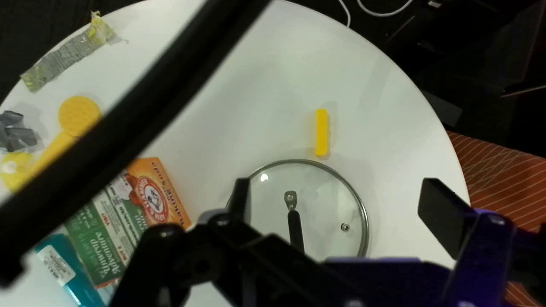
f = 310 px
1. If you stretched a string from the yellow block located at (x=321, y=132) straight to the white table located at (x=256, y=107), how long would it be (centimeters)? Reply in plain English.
roughly 8.2 cm
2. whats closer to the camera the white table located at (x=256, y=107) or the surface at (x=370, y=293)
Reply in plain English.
The surface at (x=370, y=293) is closer.
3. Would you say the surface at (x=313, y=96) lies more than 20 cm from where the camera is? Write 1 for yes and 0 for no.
1
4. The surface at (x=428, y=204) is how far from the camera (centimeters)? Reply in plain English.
Roughly 15.2 cm from the viewpoint.
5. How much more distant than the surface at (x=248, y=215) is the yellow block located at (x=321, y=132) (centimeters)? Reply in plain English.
21.6 cm farther.
